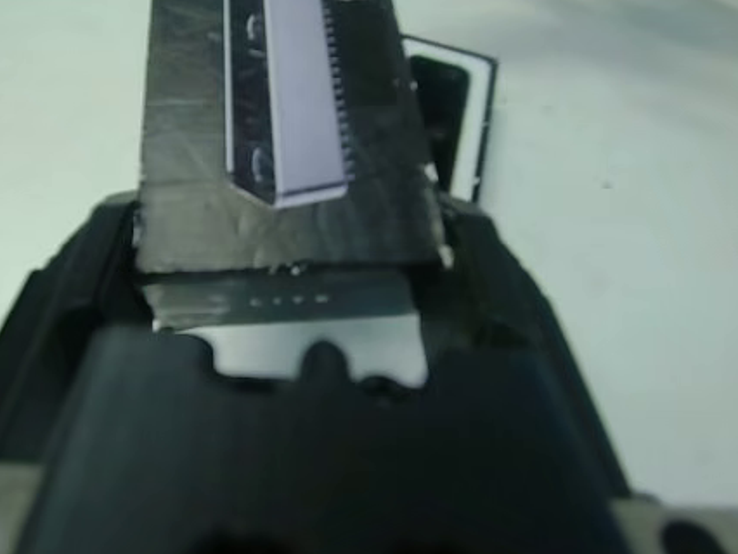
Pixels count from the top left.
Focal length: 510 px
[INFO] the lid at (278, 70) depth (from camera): 102mm
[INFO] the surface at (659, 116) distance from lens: 273mm
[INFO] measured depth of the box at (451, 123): 210mm
